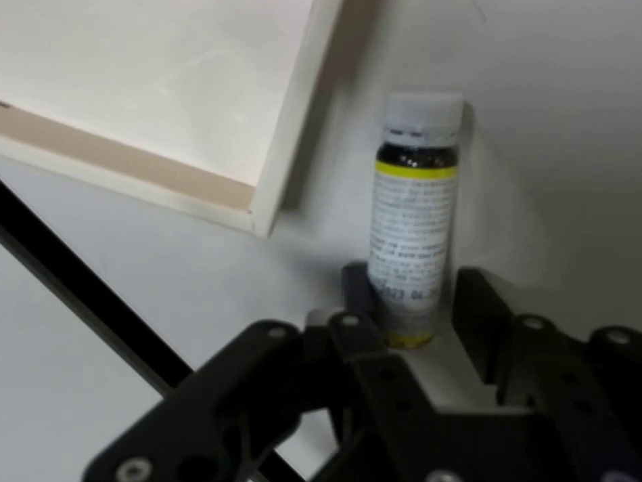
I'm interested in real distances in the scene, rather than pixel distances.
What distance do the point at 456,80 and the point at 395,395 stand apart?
100mm

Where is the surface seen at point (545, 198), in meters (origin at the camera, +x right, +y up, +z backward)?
(0.073, 0.014, -0.161)

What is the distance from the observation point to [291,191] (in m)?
0.164

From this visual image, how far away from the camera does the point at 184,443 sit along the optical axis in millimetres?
85

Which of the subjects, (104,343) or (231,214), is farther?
(104,343)

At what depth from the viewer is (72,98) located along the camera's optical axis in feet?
0.508

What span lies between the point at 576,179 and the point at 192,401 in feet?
0.437

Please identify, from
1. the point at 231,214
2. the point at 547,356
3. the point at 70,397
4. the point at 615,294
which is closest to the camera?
the point at 547,356

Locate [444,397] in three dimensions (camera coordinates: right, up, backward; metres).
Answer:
(0.048, -0.061, -0.193)

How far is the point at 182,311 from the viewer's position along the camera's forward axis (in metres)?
0.184

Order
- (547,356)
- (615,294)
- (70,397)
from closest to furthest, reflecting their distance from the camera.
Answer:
(547,356)
(615,294)
(70,397)

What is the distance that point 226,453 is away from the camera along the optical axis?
0.085 m

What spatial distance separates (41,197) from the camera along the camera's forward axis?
169 mm

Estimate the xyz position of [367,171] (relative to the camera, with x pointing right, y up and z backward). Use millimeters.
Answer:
(15, 22, -161)

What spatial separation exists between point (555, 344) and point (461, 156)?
66 millimetres

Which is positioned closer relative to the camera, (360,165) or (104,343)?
(360,165)

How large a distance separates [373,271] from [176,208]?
62 millimetres

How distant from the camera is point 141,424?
3.50 inches

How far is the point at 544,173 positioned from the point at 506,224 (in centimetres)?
2.0

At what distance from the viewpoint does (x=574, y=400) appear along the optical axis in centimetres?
9.0

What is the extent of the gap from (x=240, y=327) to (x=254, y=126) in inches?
2.96

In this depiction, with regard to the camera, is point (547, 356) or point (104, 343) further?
point (104, 343)

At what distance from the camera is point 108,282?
0.593 ft
